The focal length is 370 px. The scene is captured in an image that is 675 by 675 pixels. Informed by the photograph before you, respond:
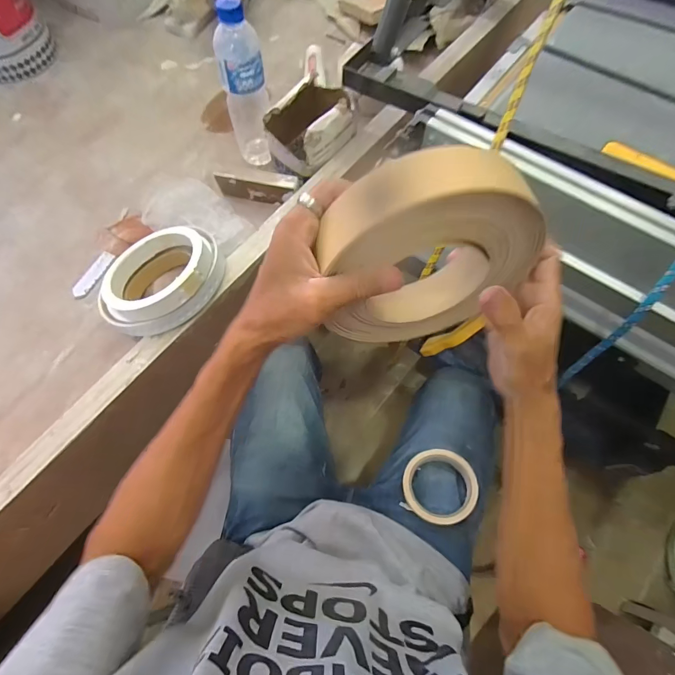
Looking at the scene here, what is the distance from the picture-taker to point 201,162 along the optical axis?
0.660m

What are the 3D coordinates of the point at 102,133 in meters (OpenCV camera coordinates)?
(-0.434, -0.374, 0.690)

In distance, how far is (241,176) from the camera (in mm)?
575

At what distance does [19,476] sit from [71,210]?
43.2cm

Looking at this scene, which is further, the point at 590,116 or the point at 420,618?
the point at 590,116

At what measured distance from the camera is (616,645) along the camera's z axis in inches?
19.08

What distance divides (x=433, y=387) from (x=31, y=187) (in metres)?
0.779

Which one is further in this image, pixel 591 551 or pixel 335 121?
pixel 591 551

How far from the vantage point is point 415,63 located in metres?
0.732

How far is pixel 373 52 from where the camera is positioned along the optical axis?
57.1cm

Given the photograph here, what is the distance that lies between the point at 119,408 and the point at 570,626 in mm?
525

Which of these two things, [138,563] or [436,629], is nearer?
[138,563]

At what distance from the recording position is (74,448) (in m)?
0.423

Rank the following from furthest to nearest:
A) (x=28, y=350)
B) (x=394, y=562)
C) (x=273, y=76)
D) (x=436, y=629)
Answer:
(x=273, y=76) → (x=28, y=350) → (x=394, y=562) → (x=436, y=629)

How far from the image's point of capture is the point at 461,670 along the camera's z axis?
24.2cm

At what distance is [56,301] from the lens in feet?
1.734

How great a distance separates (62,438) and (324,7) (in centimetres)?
95.2

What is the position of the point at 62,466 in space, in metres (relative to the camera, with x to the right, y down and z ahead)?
(-0.330, 0.156, 0.422)

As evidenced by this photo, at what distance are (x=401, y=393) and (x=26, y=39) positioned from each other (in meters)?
1.037

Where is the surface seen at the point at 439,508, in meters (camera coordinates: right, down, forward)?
(0.141, 0.238, 0.496)

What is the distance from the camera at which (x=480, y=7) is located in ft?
2.468

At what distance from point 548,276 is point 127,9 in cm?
106.1

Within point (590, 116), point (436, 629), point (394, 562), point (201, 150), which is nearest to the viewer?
point (436, 629)
